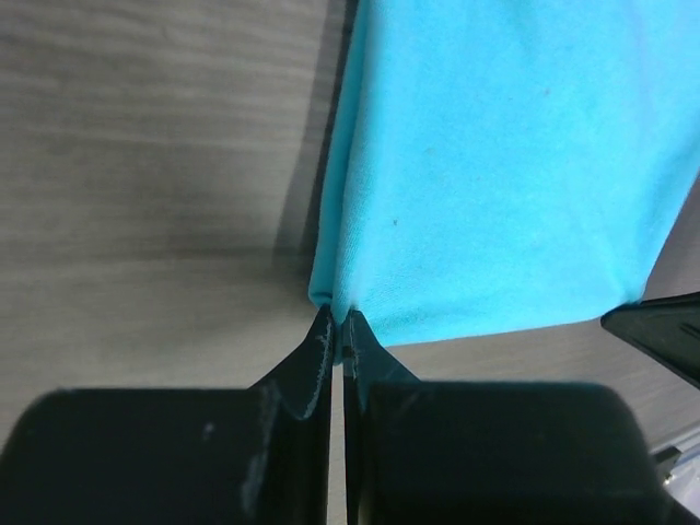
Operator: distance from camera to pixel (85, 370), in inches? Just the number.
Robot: 5.0
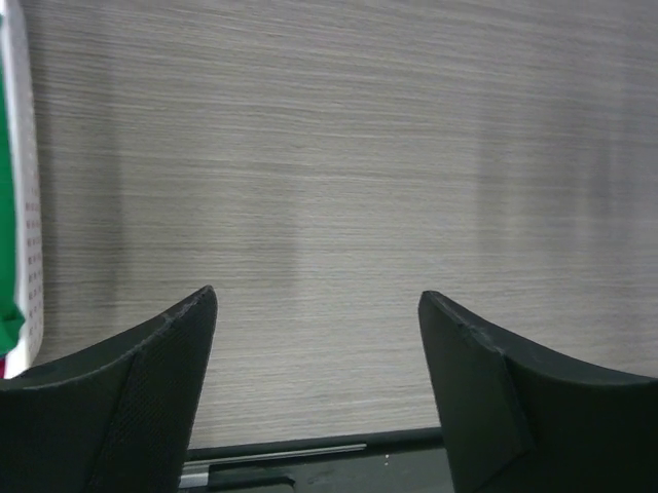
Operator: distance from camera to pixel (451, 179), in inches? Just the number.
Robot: 14.4
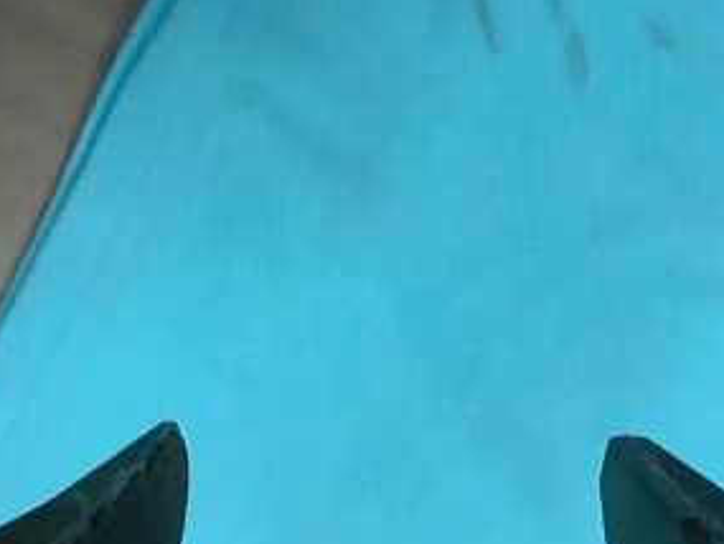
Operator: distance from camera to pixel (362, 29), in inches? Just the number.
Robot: 8.0
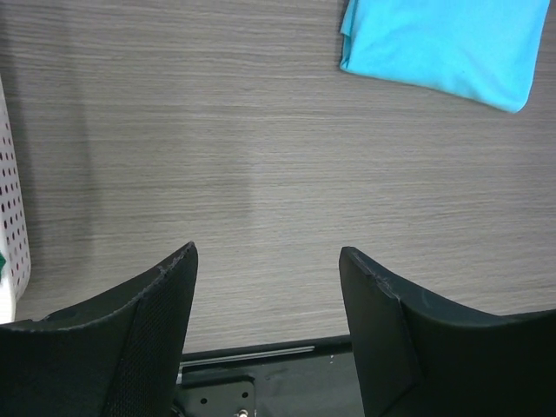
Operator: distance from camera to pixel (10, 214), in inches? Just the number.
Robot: 9.5
